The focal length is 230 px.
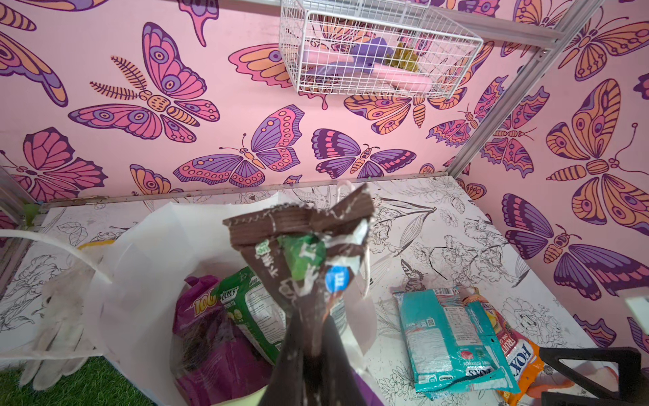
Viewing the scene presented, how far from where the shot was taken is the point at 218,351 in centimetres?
26.2

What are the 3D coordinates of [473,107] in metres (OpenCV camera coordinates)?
(0.478, -0.251, 0.668)

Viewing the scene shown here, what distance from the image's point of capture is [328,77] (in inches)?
12.77

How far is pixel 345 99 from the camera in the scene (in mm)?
539

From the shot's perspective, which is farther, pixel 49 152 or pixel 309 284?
pixel 49 152

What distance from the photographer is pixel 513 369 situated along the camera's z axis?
1.348 ft

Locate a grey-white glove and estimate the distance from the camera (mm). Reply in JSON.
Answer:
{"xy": [59, 316], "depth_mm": 352}

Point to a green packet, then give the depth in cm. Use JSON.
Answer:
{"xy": [256, 309], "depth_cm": 23.9}

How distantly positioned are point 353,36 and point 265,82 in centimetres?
19.1

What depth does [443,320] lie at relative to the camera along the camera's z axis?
1.346 feet

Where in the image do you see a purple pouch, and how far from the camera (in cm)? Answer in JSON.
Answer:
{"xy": [210, 351], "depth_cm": 26.6}

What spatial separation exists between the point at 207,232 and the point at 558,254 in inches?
33.28

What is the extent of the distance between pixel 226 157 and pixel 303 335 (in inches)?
21.27

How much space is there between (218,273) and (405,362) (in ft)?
1.197

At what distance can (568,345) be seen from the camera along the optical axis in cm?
49.0

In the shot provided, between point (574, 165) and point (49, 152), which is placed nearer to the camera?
point (49, 152)

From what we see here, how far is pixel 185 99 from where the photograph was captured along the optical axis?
444 mm

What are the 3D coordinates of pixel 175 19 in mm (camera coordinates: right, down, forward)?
(-213, -263, 358)

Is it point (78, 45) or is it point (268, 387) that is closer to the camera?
point (268, 387)

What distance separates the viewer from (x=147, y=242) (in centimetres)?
22.1
